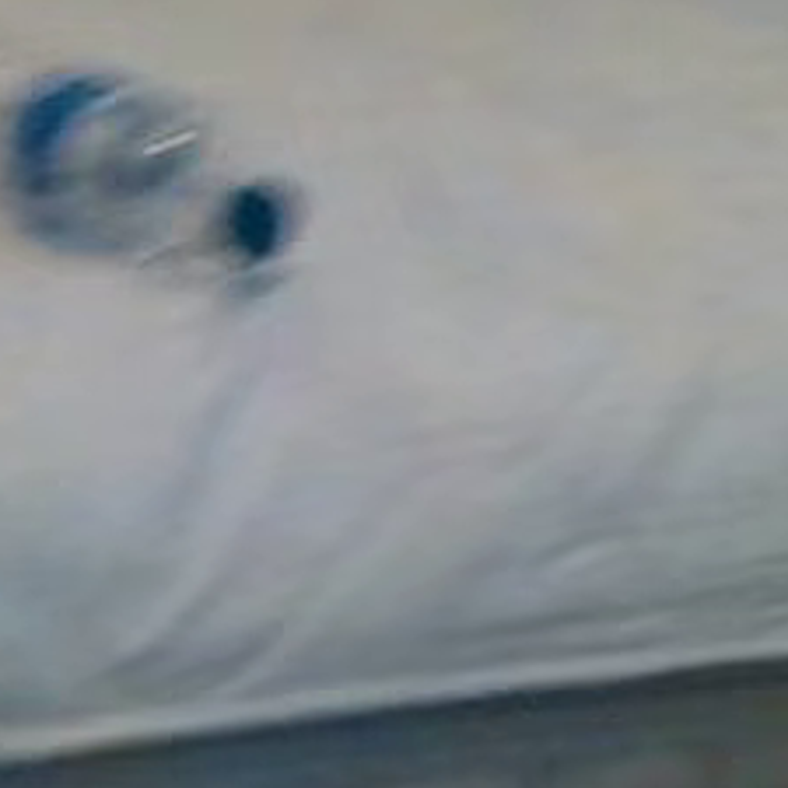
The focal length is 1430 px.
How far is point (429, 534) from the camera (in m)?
0.462
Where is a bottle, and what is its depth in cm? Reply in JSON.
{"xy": [99, 162], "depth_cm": 51.8}
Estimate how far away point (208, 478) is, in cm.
45.8
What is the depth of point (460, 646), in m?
0.455
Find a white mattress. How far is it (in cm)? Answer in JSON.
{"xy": [691, 267], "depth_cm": 56.5}
